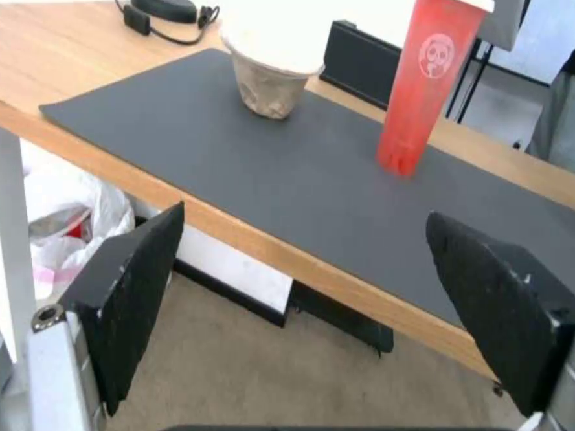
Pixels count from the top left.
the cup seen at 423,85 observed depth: 38.5 cm.
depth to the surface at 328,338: 127.7 cm.
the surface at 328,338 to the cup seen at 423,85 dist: 102.0 cm.
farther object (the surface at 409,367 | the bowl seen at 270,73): The surface at 409,367.
